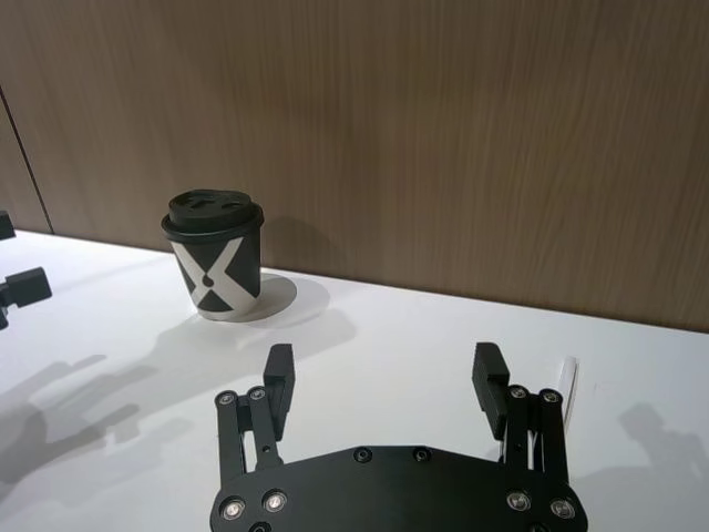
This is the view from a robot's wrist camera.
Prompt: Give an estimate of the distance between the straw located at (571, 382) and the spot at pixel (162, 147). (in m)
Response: 0.467m

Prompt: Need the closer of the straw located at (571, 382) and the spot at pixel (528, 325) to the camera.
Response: the straw located at (571, 382)

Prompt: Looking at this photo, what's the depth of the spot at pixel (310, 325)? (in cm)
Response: 40.8cm

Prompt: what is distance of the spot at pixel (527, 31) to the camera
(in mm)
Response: 327mm

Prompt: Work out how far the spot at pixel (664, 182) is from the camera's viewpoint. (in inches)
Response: 13.4in

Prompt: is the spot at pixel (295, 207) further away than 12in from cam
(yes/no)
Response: yes

